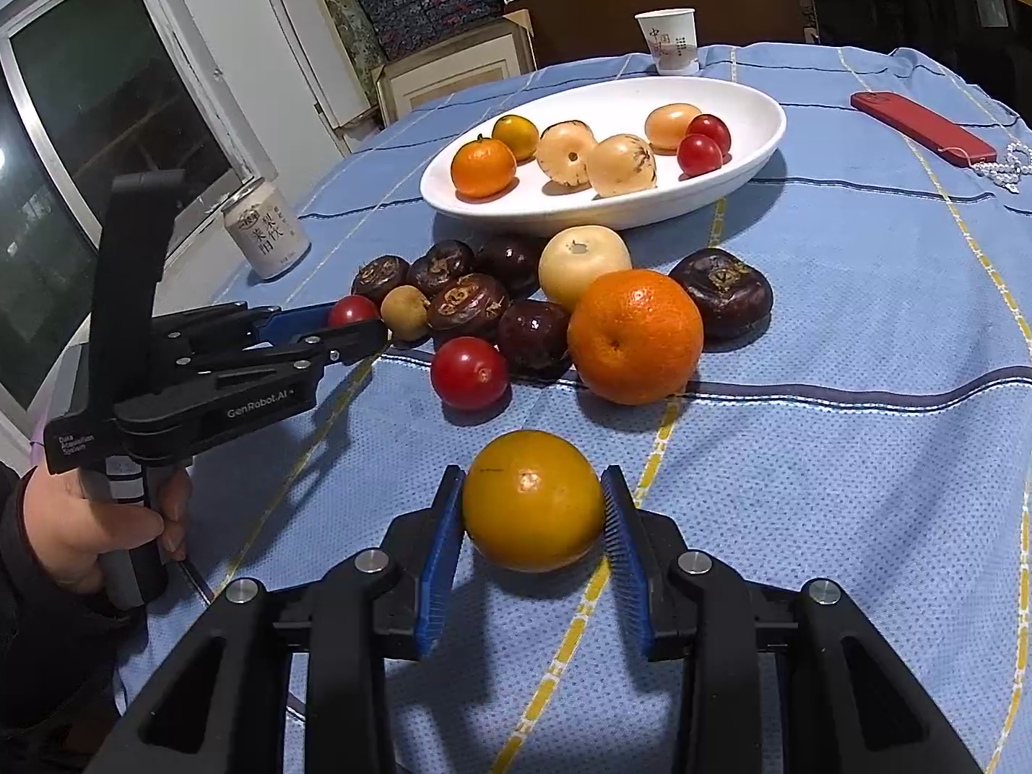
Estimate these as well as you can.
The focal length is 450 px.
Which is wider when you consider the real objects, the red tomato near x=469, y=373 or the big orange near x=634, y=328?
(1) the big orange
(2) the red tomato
(1) the big orange
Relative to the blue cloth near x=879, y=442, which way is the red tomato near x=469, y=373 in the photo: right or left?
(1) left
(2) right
(1) left
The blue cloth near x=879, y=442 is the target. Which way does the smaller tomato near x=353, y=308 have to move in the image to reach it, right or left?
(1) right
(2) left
(1) right
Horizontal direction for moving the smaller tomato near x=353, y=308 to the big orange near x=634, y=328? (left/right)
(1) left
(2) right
(2) right
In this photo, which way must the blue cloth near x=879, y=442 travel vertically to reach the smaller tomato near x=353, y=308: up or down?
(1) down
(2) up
(2) up
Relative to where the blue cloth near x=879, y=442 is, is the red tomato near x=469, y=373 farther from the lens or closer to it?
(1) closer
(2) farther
(2) farther
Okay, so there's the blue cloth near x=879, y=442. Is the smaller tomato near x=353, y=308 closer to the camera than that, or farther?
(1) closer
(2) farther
(2) farther
